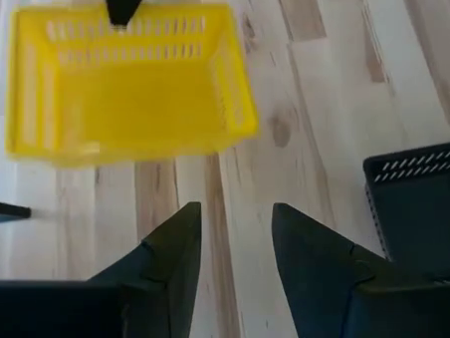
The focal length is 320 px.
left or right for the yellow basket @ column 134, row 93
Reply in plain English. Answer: The side of the gripper that the yellow basket @ column 134, row 93 is on is the left.
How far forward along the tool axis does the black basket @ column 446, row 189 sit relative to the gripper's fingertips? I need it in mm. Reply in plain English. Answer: The approach-axis offset between the TCP and the black basket @ column 446, row 189 is 166 mm.
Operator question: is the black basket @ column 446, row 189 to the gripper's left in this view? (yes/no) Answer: No.
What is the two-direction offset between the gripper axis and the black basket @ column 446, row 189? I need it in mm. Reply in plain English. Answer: To line the gripper up with the black basket @ column 446, row 189 in its own frame, it should move 199 mm to the right and 66 mm down.
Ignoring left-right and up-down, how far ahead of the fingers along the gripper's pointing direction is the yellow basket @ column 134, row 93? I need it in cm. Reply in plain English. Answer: For the fingertips to be even with the yellow basket @ column 134, row 93, the arm must advance 19.5 cm.
